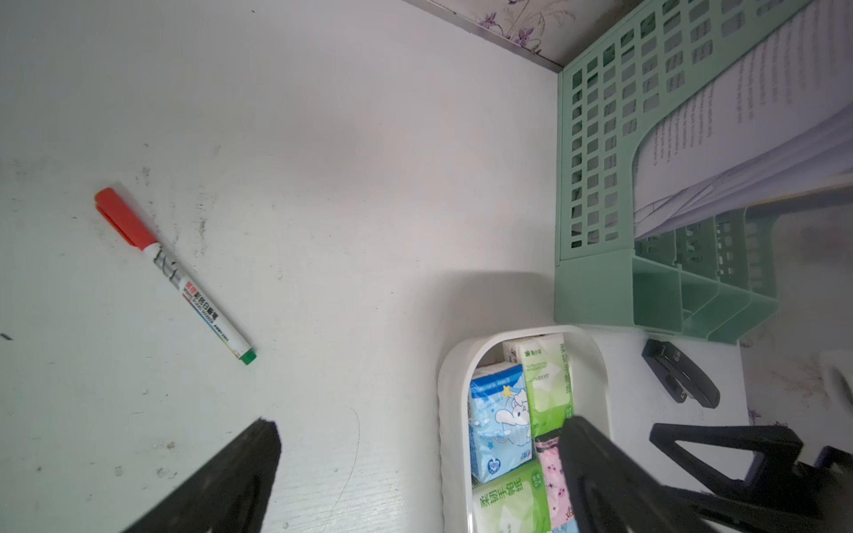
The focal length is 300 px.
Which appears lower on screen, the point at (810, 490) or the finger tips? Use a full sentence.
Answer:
In the photo, the point at (810, 490) appears lower than the finger tips.
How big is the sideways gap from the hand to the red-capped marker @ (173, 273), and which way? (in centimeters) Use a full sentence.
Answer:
Centering the tool tip on the red-capped marker @ (173, 273) calls for a sideways translation of 17.2 cm left.
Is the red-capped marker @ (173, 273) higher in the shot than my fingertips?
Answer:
Yes.
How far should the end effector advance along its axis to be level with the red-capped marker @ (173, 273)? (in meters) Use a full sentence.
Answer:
Moving straight along its axis, the tool tip reaches the level of the red-capped marker @ (173, 273) after 0.120 m.
